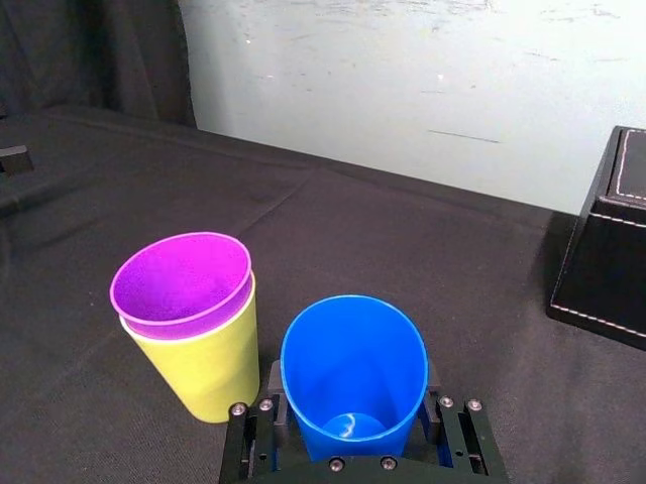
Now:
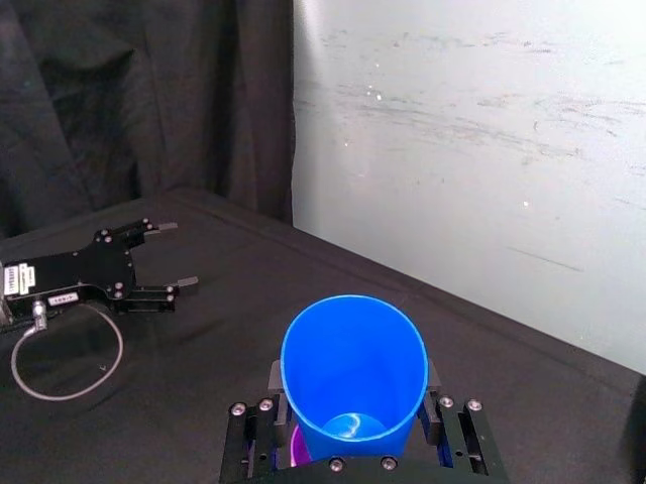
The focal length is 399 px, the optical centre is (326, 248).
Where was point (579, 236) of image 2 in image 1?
[496, 103]
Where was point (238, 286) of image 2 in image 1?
[120, 186]
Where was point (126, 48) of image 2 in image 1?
out of view
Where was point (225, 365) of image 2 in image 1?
[96, 260]
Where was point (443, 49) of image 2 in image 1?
out of view
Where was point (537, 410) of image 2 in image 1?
[450, 254]
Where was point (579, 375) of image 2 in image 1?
[494, 218]
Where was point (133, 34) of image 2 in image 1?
out of view
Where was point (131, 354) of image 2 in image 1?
out of view
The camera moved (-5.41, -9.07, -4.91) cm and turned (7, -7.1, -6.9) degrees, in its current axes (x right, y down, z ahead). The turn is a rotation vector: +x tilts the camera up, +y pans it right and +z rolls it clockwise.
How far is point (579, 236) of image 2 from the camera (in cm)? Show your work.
Match in image 1: (496, 103)
Lens distortion: small
With the camera's turn undone = (496, 103) rotated by (-7, 7.1, 6.9) degrees = (565, 173)
Parallax in y = 173 - 236 = -63 px
Pixels from centre = 173 - 248 = -75 px
Depth = (focal length · move down - pixels from centre · move ahead) / parallax = (399 · (-9.07) - (-75) · (-4.91)) / (-63) = (-3618.93 - 368.25) / (-63) = -3987.18 / (-63) = 63.3 cm
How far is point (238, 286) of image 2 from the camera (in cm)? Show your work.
Match in image 1: (120, 186)
Lens distortion: small
With the camera's turn undone = (120, 186) rotated by (-7, 7.1, 6.9) degrees = (187, 217)
Parallax in y = 217 - 286 = -69 px
Pixels from centre = 217 - 248 = -31 px
Depth = (focal length · move down - pixels from centre · move ahead) / parallax = (399 · (-9.07) - (-31) · (-4.91)) / (-69) = (-3618.93 - 152.21) / (-69) = -3771.14 / (-69) = 54.7 cm
